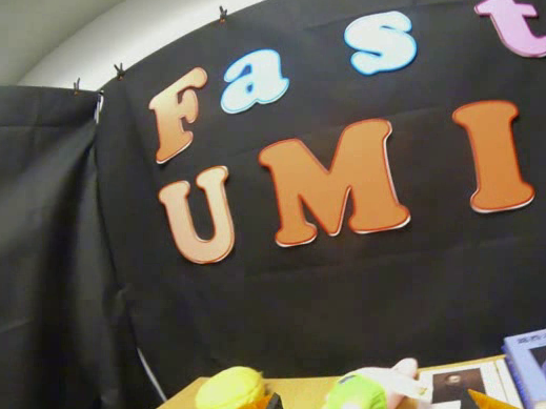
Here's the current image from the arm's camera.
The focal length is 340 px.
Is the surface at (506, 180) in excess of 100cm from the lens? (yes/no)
No.
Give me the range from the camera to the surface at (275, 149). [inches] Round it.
37in.
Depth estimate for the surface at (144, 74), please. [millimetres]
1264mm.
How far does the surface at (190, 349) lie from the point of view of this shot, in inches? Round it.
42in.
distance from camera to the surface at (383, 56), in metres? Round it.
0.81m.
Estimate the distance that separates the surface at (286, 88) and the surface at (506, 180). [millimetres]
645mm.
